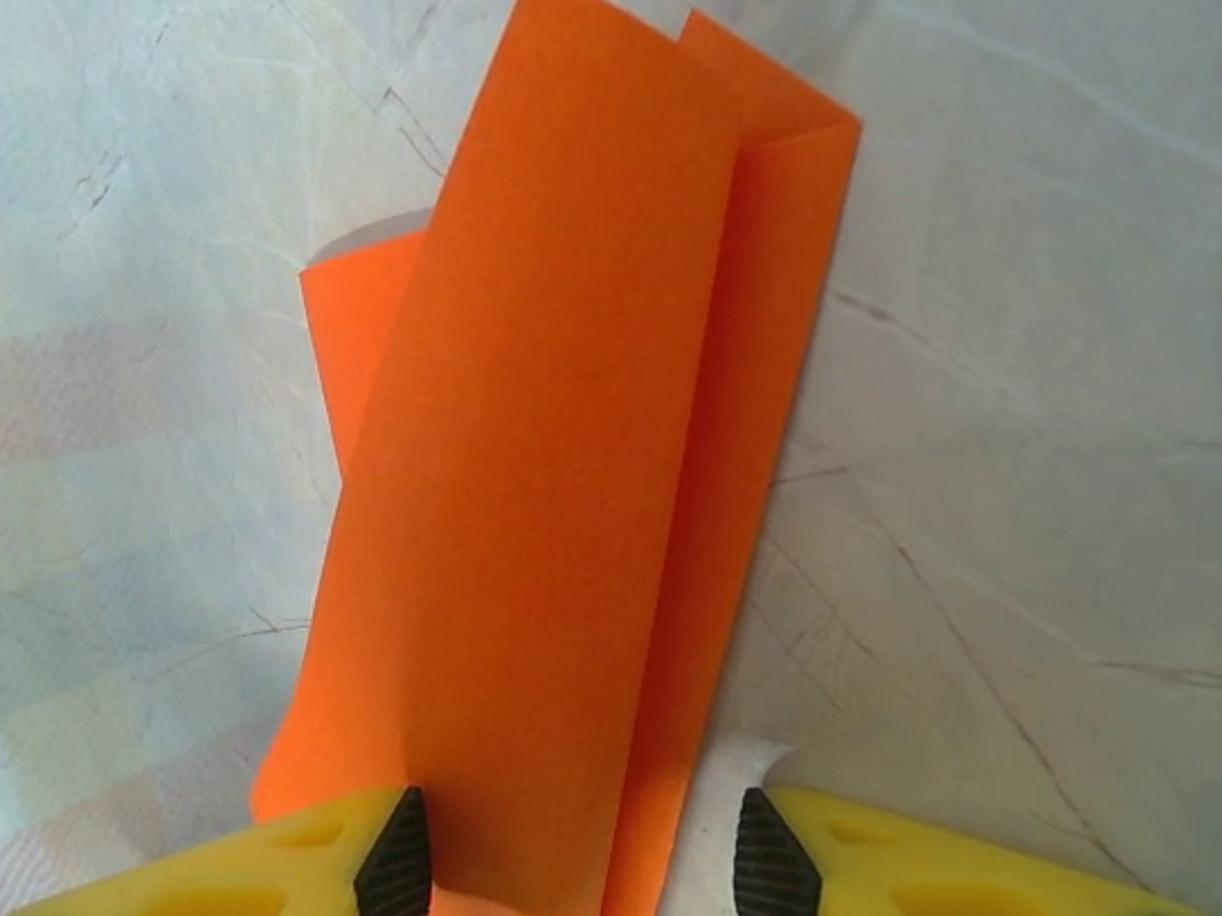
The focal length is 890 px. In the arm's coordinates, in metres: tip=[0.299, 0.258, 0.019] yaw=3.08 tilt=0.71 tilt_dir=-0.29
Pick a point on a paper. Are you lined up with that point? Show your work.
Paper: at (590, 340)
Going straight down, the gripper lands at: (586, 829)
Error right in the picture ≈ 0.000 m
Error up in the picture ≈ 0.051 m
Picture right, in the arm's axes = (cos(yaw), sin(yaw)) = (cos(3.08), sin(3.08)) = (-0.998, 0.062)
Picture up, in the arm's axes = (-sin(yaw), cos(yaw)) = (-0.062, -0.998)
Move = error right * picture right + error up * picture up = 0.000 * (-0.998, 0.062) + 0.051 * (-0.062, -0.998) = (-0.003, -0.051) m
Target = tip + move = (0.299, 0.258) + (-0.003, -0.051) = (0.296, 0.207) m
Distance to move = sqrt((-0.003)^2 + (-0.051)^2) = 0.051 m
Lined up (within 0.02 m)? 0.051 >= 0.02, so no
